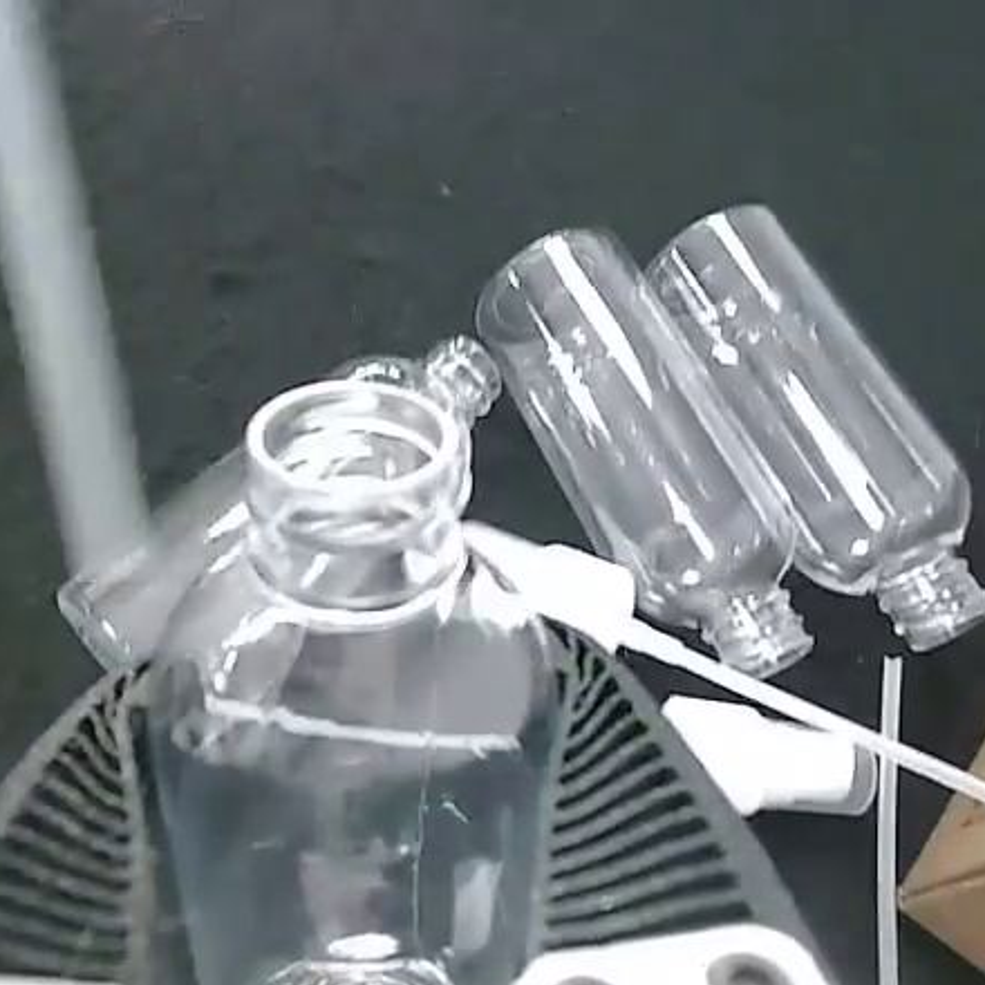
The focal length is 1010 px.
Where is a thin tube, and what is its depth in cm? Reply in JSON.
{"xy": [3, 79], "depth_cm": 32.7}
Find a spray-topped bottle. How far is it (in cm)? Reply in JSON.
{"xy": [117, 605], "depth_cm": 20.8}
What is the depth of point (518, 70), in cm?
33.8
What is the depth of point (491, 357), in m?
0.26
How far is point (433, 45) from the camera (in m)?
0.34
